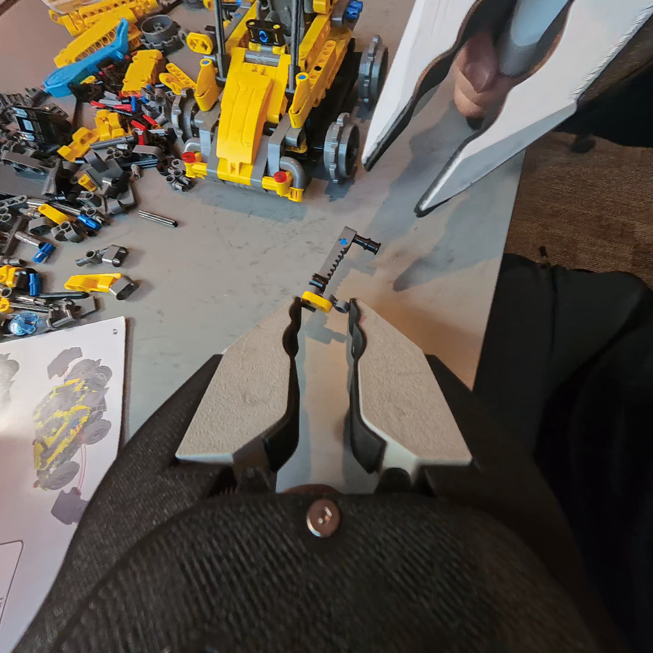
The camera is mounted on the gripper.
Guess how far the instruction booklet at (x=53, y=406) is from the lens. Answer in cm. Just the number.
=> 16.0
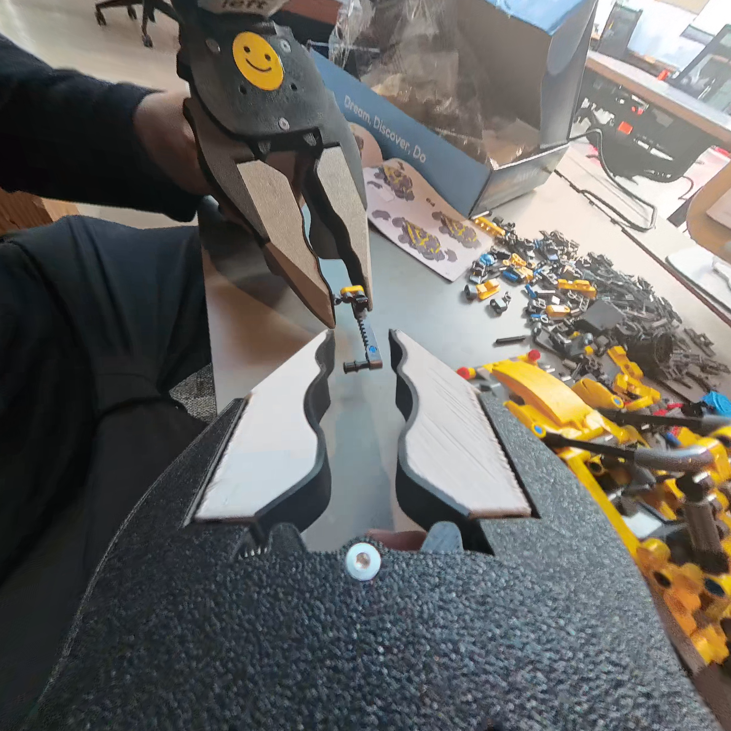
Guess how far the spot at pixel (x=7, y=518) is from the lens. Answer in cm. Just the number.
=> 18.6
